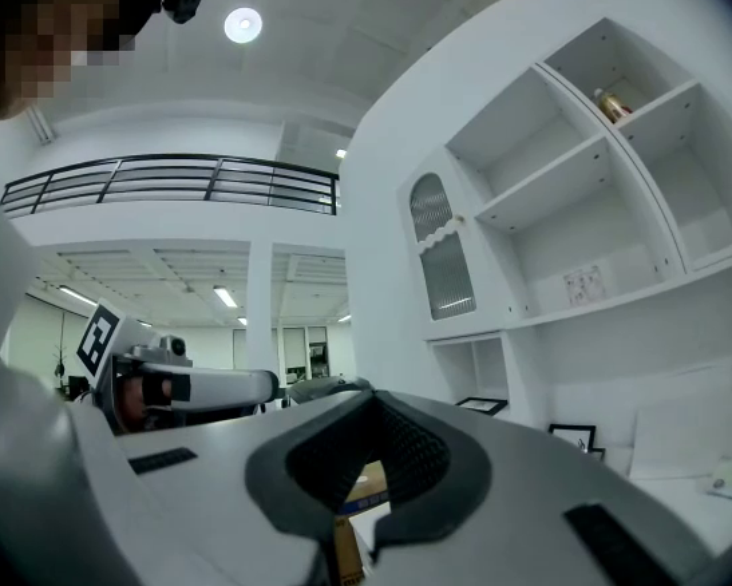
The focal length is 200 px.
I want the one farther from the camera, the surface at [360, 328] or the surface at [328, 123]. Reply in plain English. In terms of distance to the camera, between the surface at [360, 328] and the surface at [328, 123] the larger belongs to the surface at [328, 123].
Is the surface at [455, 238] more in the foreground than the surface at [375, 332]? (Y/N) Y
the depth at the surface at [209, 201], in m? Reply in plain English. From the viewpoint of this photo, the surface at [209, 201] is 1.70 metres away.
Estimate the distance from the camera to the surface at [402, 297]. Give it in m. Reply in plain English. In camera coordinates, the surface at [402, 297] has a depth of 1.24 metres.
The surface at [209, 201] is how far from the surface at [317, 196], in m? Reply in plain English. Taking depth into account, the surface at [317, 196] and the surface at [209, 201] are 1.37 metres apart.
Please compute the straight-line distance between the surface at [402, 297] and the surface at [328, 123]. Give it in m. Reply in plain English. Going straight from the surface at [402, 297] to the surface at [328, 123] covers 3.49 metres.
